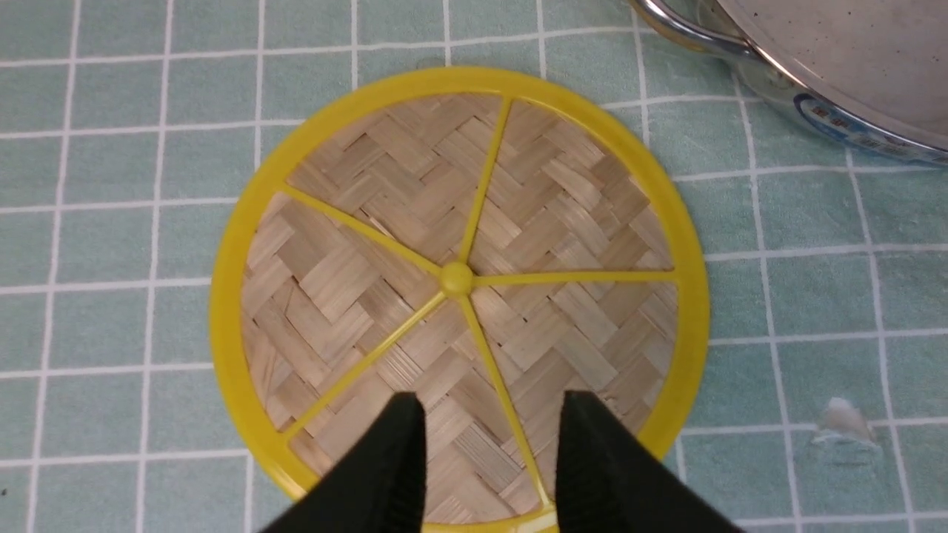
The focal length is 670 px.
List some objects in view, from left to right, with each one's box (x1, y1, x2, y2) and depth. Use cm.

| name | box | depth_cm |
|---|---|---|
| yellow round woven trivet | [211, 67, 709, 532] | 28.4 |
| metal pot | [630, 0, 948, 166] | 33.0 |

